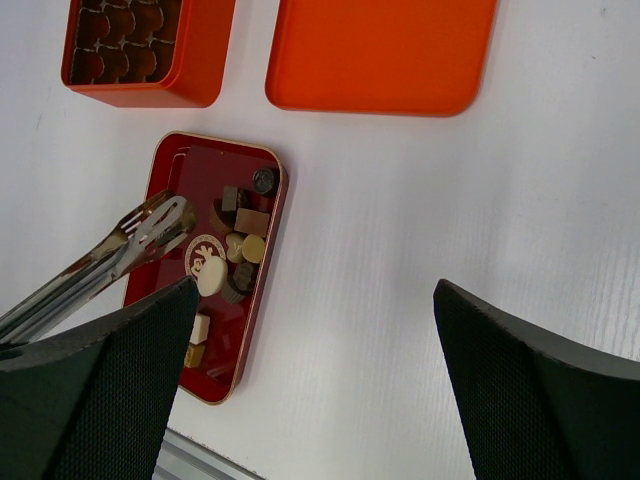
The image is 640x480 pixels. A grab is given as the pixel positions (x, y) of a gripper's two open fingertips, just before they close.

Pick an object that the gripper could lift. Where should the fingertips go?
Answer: [[214, 242], [244, 171]]

